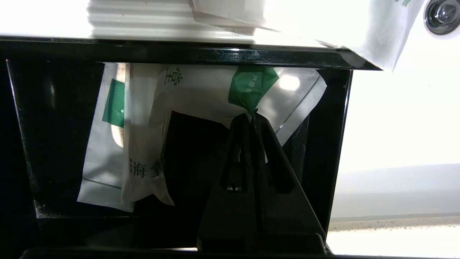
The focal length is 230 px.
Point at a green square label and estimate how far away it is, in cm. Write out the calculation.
Location: (251, 86)
Edge pixels: (234, 74), (265, 93)
Apparent span = sqrt((265 - 234)^2 + (93 - 74)^2) = 36 px
Actual span ≈ 2.0 cm
Depth = focal length * actual span / apparent span = 230 * 2.0 / 36 = 12.8 cm
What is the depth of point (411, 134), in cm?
34.5
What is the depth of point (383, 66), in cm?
9.9
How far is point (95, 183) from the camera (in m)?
0.161
